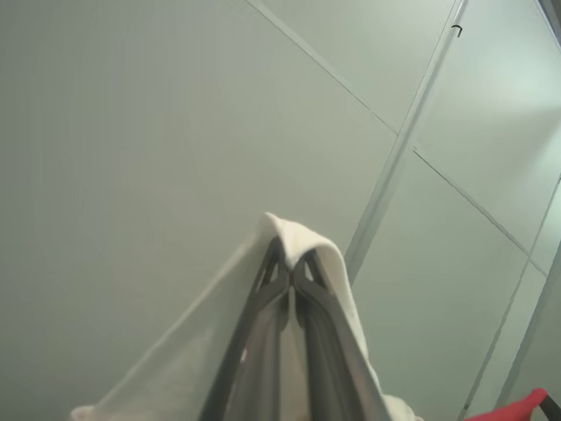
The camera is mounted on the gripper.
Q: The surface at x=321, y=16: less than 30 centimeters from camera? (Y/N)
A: N
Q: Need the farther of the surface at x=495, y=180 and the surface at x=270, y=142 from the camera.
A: The surface at x=495, y=180
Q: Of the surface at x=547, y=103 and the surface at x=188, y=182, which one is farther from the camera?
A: The surface at x=547, y=103
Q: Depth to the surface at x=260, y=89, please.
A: 58.5 centimeters
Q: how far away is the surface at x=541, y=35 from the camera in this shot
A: 91.2 centimeters
